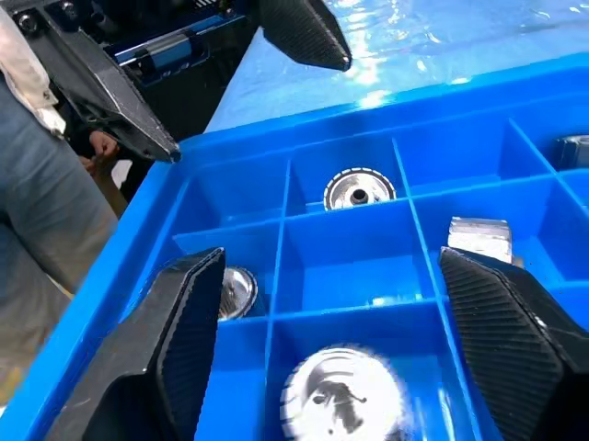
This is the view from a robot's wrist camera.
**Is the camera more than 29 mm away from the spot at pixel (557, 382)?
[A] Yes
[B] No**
A

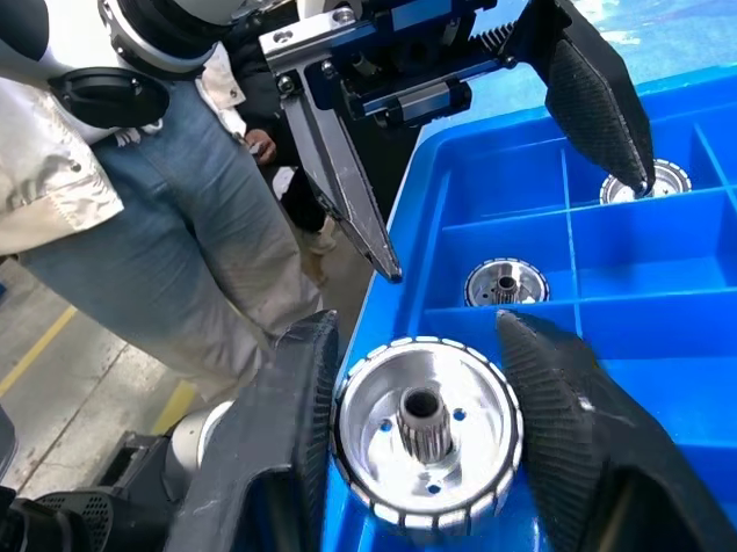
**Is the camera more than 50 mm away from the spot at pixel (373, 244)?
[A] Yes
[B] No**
A

